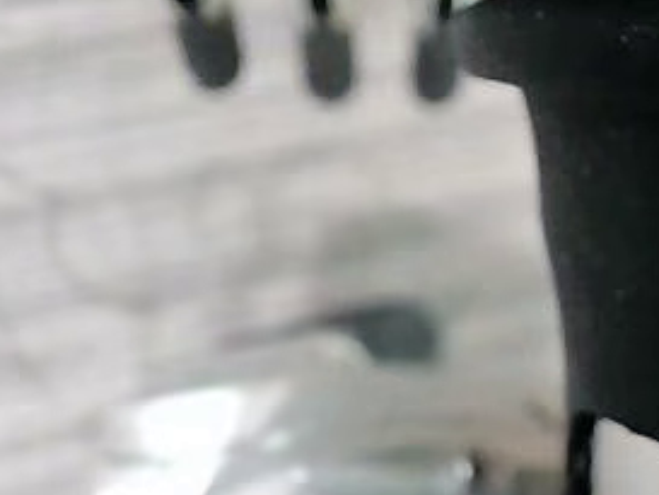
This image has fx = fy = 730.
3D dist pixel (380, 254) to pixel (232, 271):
120 mm.
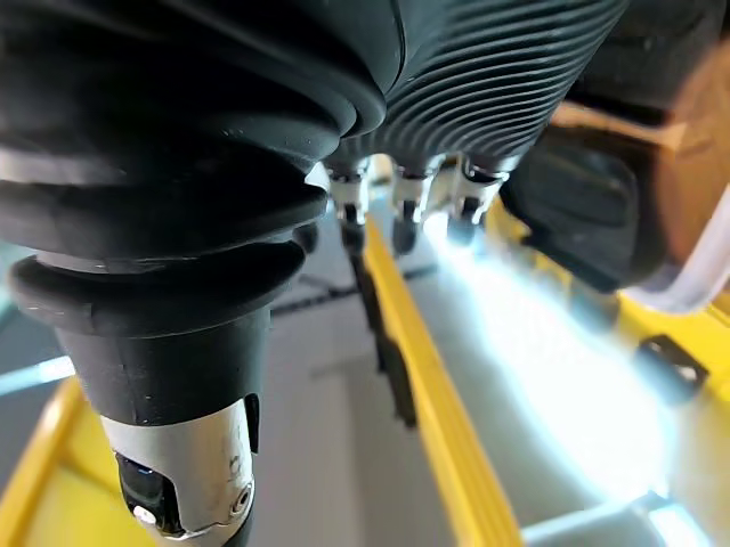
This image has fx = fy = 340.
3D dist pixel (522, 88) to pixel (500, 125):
16 mm.
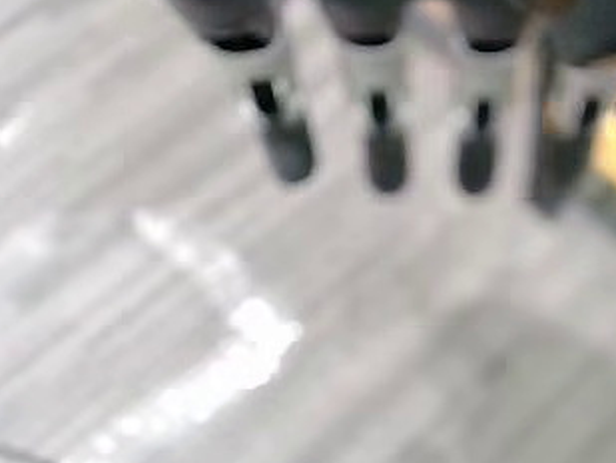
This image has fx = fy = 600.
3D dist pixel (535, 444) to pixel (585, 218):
254 mm.
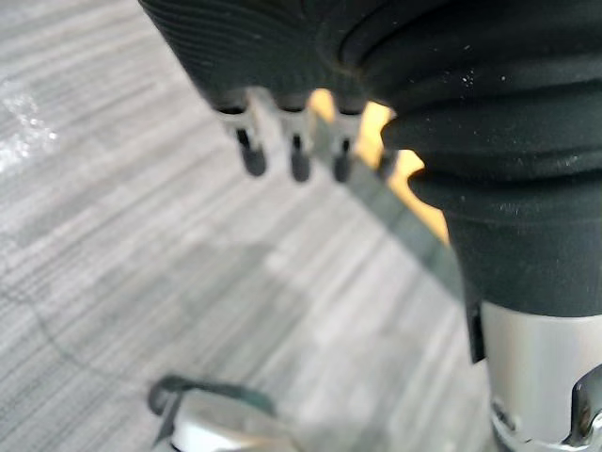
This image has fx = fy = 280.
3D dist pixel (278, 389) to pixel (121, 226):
369 mm.
